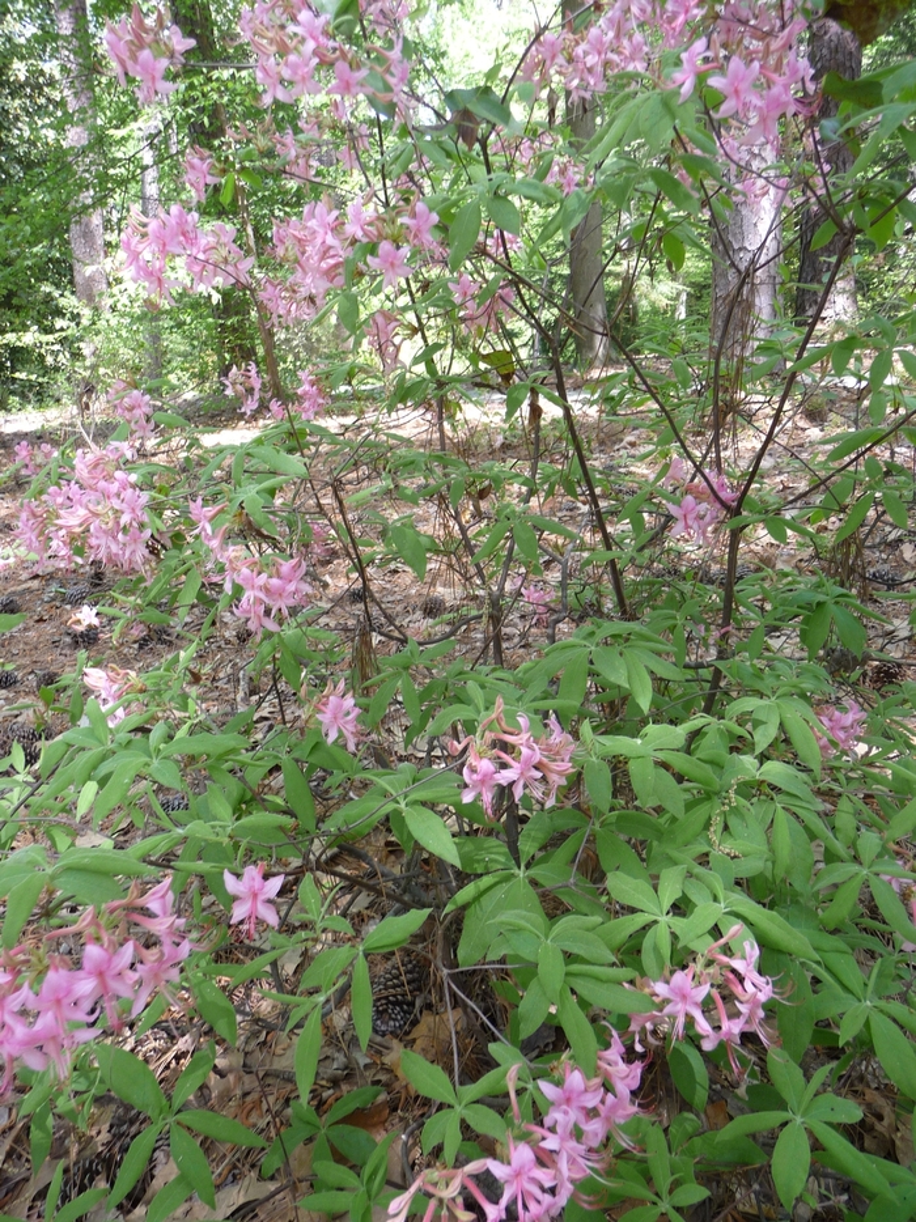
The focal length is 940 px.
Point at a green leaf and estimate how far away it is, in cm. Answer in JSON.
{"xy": [308, 1053], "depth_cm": 61.6}
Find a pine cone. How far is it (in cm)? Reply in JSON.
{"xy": [398, 993], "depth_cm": 98.7}
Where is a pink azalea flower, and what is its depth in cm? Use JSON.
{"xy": [253, 898], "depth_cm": 64.0}
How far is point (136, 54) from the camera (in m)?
0.81
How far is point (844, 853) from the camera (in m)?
0.71
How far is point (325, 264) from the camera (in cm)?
85.1
